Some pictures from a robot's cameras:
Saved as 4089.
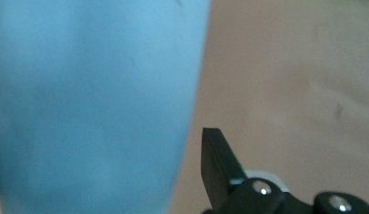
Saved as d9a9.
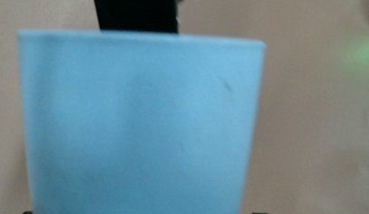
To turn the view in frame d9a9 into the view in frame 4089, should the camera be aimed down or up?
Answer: Down
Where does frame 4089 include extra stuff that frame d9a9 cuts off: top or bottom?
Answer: Bottom
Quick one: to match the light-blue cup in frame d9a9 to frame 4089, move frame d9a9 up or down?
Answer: Up
